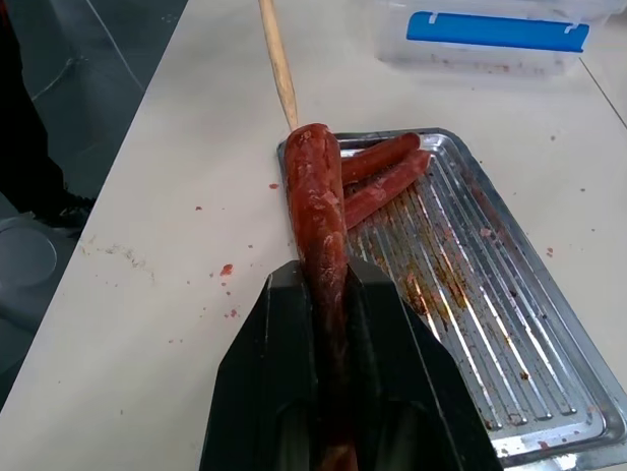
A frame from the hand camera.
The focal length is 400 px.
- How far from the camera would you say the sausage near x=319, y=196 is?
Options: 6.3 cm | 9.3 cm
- 9.3 cm
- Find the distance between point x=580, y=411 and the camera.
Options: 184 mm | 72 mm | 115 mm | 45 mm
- 184 mm
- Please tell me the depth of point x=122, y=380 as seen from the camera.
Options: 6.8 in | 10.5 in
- 6.8 in
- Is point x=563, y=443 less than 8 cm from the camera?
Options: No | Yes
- No
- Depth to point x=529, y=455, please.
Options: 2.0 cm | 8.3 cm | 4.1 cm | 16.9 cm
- 16.9 cm
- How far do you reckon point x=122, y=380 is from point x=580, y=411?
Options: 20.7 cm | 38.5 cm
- 20.7 cm
